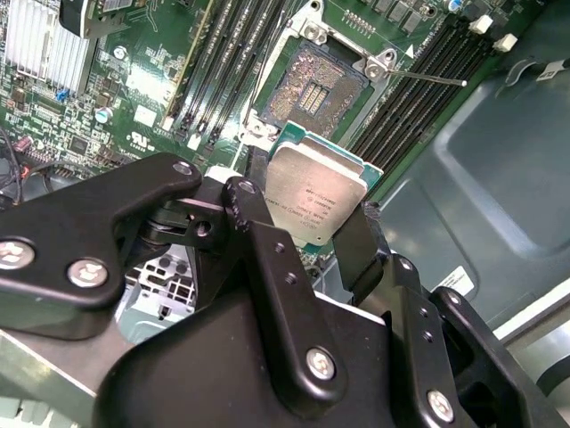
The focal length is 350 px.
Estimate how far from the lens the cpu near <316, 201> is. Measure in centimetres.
14.9
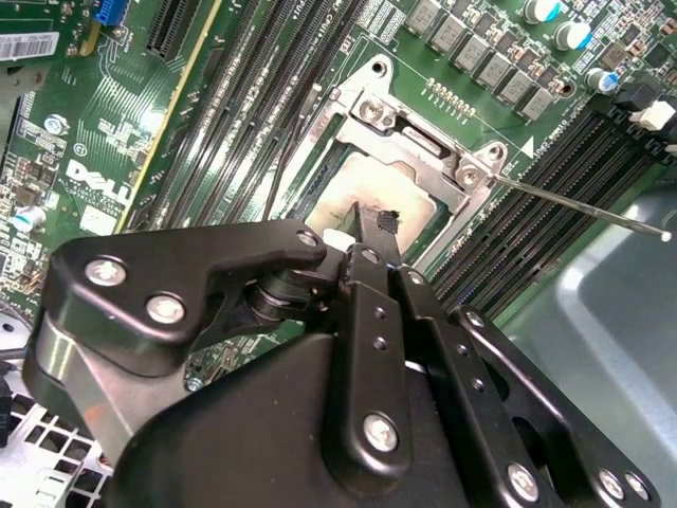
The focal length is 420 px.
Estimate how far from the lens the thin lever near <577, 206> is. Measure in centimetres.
12.1
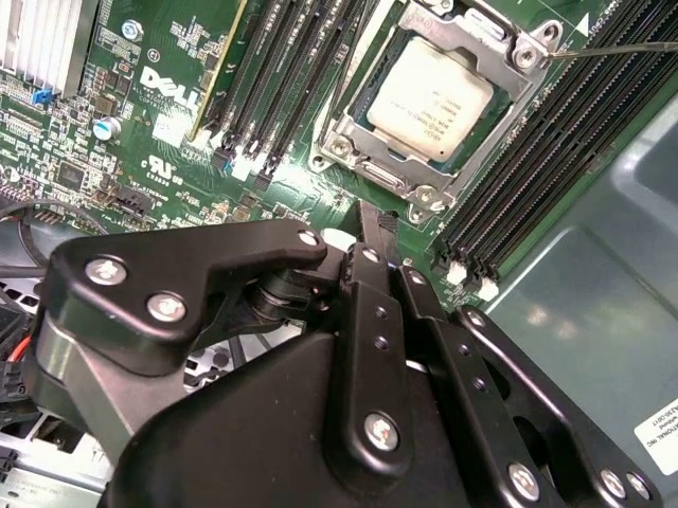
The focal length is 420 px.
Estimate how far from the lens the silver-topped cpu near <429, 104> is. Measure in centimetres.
17.5
